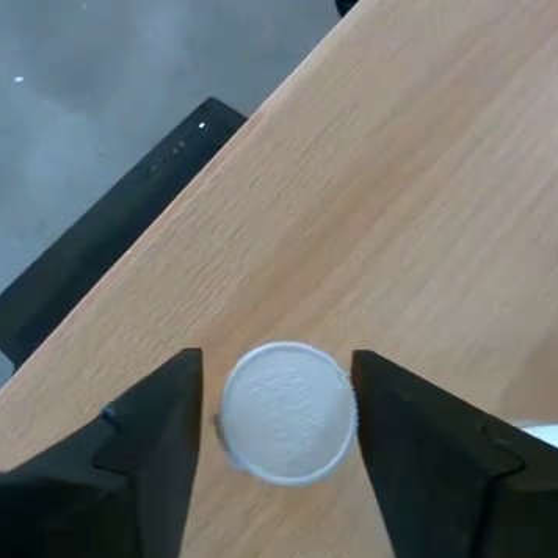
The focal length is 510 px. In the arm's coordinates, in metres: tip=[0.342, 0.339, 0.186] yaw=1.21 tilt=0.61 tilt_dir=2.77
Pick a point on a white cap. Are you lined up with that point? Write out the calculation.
White cap: at (287, 420)
Going straight down, the gripper lands at: (286, 374)
Gap right in the image: about -0.002 m
Gap up in the image: about -0.010 m
Image right, in the arm's axes = (cos(yaw), sin(yaw)) = (cos(1.21), sin(1.21)) = (0.353, 0.936)
Image up, in the arm's axes = (-sin(yaw), cos(yaw)) = (-0.936, 0.353)
Move = gap right * image right + gap up * image up = -0.002 * (0.353, 0.936) + (-0.010) * (-0.936, 0.353) = (0.009, -0.005) m
New position = tip + move = (0.342, 0.339) + (0.009, -0.005) = (0.351, 0.334) m
Length of the move = sqrt(0.009^2 + (-0.005)^2) = 0.010 m
Lined up (within 0.02 m)? 0.010 < 0.02, so yes
